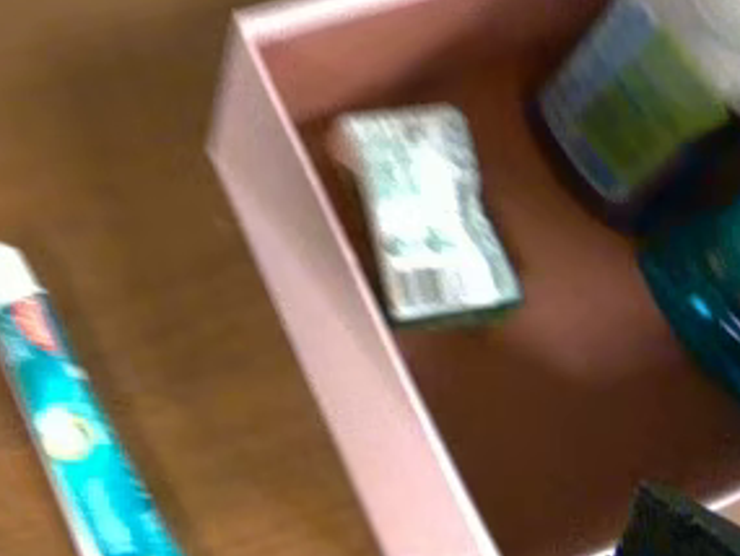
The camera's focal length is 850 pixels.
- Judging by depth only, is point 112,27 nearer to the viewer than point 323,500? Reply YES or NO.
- NO
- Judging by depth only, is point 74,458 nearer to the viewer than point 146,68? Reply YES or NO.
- YES
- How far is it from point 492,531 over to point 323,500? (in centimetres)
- approx. 6.3 cm
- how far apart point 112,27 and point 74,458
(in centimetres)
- approx. 19.6 cm
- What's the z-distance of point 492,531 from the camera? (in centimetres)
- approx. 32.8 cm
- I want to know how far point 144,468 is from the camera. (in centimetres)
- approx. 30.2 cm
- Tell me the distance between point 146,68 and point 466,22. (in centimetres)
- approx. 13.8 cm
